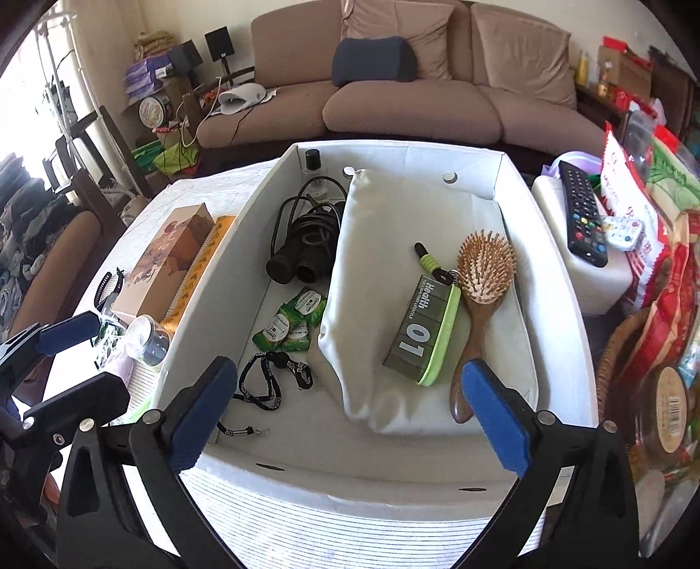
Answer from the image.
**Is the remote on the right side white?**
No, it's black.

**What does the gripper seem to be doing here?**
It looks like it's picking items out of, or placing them into, an open white bin.

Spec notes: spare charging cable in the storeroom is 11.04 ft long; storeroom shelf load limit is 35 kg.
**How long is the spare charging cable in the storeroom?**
The spare charging cable is 11.04 ft long.

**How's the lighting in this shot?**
It's bright daylight, with the window area at the upper left blown out.

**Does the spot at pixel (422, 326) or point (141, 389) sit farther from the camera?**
point (141, 389)

